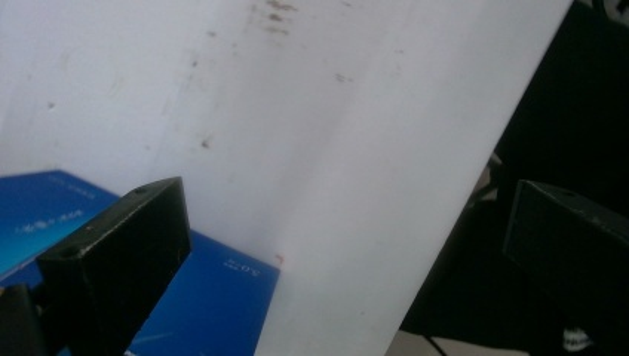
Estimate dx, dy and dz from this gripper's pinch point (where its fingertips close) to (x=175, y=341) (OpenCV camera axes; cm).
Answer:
(-9.4, 9.2, 8.1)

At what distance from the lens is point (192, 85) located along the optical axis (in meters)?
0.305

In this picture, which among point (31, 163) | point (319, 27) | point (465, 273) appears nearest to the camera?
point (319, 27)

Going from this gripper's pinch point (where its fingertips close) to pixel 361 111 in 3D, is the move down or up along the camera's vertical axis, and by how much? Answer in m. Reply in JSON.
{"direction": "up", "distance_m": 0.070}

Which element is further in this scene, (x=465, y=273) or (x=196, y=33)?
(x=465, y=273)

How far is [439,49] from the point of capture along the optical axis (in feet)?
0.965

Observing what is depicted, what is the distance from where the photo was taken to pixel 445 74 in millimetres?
297

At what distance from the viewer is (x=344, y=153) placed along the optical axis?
0.311 m

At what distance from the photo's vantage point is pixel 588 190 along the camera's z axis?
0.402 meters

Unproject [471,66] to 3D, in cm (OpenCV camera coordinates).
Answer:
(14.4, -10.4, 29.6)

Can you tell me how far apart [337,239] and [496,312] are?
258 mm

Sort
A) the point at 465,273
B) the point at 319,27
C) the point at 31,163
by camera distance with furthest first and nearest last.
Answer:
the point at 465,273, the point at 31,163, the point at 319,27

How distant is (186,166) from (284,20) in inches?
6.61

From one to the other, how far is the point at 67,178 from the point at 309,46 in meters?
0.262

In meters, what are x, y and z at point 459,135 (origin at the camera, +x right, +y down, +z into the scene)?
(0.137, -0.041, 0.306)

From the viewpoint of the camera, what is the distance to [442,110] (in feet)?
0.992

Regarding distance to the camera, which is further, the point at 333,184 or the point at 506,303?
the point at 506,303

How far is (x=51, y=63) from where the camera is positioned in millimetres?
305

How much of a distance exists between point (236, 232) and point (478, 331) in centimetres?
34.7

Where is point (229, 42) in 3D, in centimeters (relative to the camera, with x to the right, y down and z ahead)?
(-8.0, -12.6, 29.8)

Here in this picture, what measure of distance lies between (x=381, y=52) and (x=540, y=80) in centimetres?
25.6

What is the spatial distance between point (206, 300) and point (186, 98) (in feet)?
0.608

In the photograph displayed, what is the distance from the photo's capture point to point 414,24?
29.1 cm

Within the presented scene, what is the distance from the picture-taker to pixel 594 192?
40.0 cm

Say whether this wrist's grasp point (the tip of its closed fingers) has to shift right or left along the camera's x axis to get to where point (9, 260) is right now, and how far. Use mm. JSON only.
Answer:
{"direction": "left", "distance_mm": 186}

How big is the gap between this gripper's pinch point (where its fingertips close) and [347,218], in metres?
0.210

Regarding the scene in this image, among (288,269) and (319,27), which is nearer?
(319,27)
